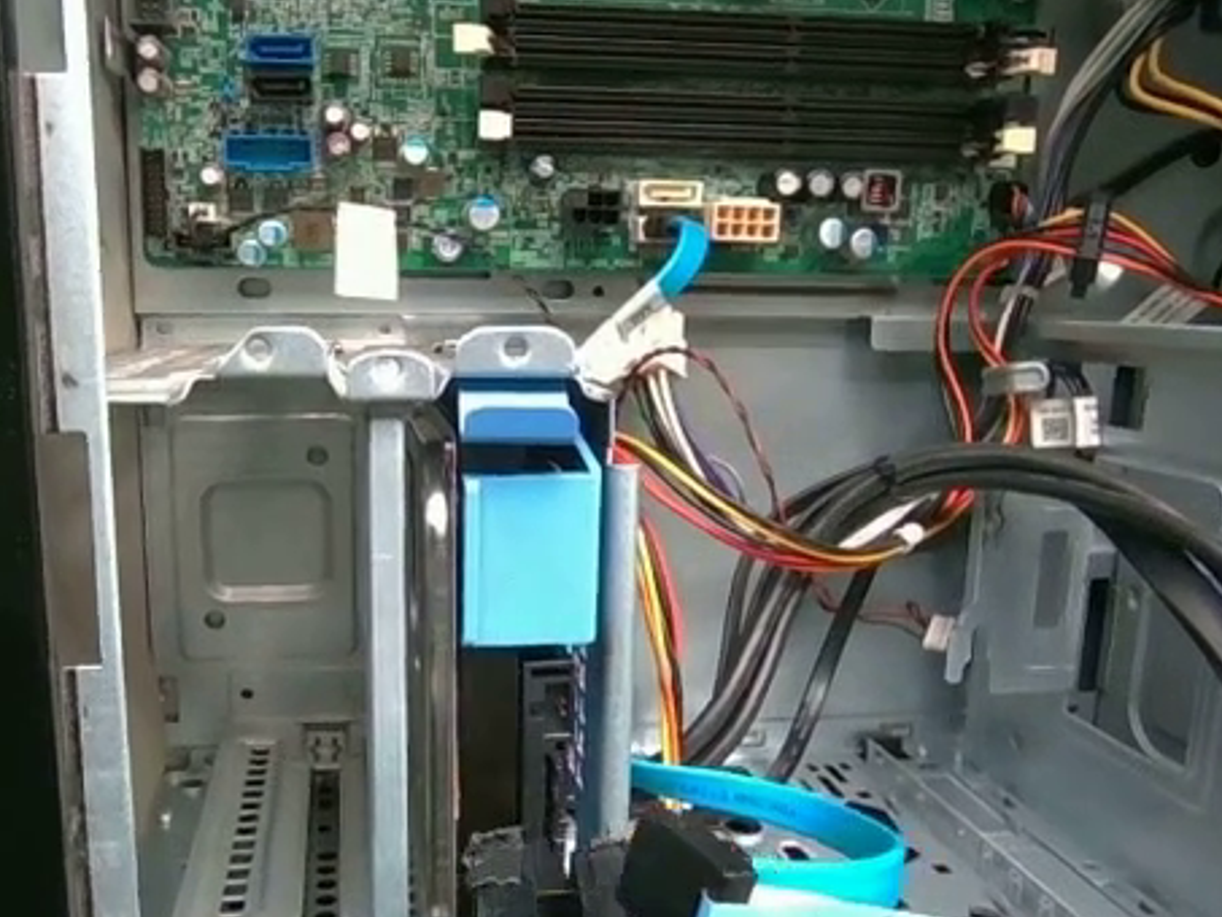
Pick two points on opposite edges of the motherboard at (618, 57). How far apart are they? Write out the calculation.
Actual span ~ 24.0 cm
Endpoints: (130, 57), (1050, 57)
Span in the image = 1050 - 130 = 920 px
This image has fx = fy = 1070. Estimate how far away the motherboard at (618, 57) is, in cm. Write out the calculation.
Distance from the camera = focal length * actual span / span in the image = 1070 * 24.0 / 920 = 27.9 cm
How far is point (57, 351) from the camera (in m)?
0.137
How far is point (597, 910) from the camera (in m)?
0.135
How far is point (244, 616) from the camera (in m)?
0.317
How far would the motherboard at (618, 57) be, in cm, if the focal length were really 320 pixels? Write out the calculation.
Distance from the camera = focal length * actual span / span in the image = 320 * 24.0 / 920 = 8.3 cm
